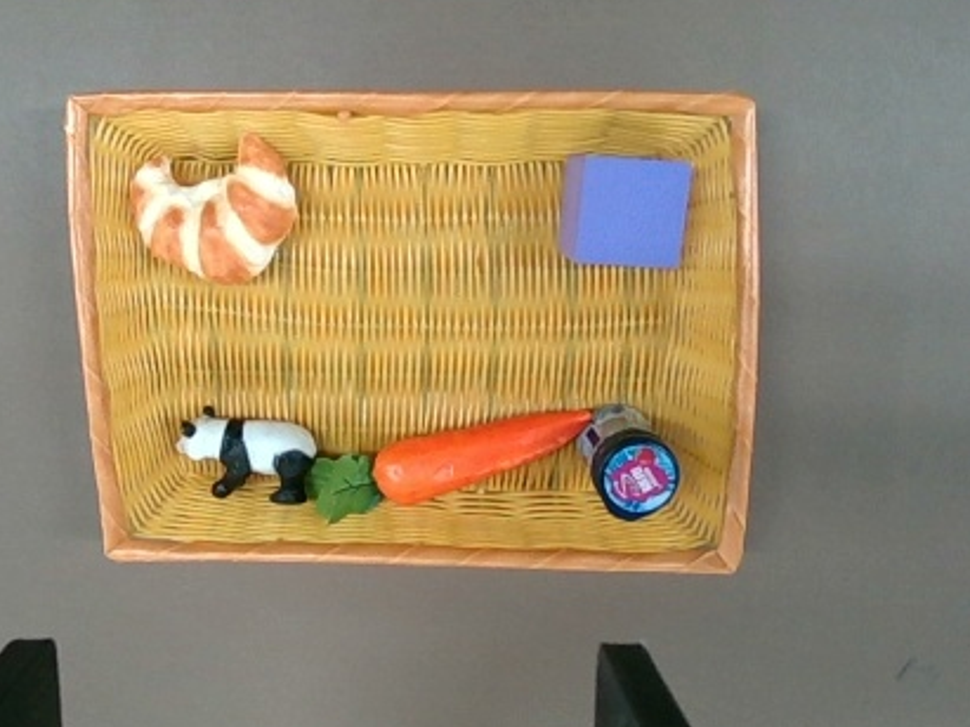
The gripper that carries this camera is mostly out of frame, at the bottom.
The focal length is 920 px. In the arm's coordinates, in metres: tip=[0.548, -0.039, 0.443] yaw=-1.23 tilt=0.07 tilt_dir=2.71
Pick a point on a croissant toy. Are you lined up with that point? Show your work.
Croissant toy: pixel (223, 225)
Spot straight below the gripper: (401, 356)
Error right in the picture ≈ -0.104 m
Error up in the picture ≈ 0.087 m
Picture right, in the arm's axes = (cos(yaw), sin(yaw)) = (cos(-1.23), sin(-1.23)) = (0.334, -0.942)
Picture up, in the arm's axes = (-sin(yaw), cos(yaw)) = (0.942, 0.334)
Move = error right × picture right + error up × picture up = -0.104 × (0.334, -0.942) + 0.087 × (0.942, 0.334) = (0.047, 0.127) m
Goal = tip + move = (0.548, -0.039) + (0.047, 0.127) = (0.595, 0.088) m
Distance to move = √(0.047² + 0.127²) = 0.135 m
Lined up (within 0.02 m)? 0.135 ≥ 0.02, so no
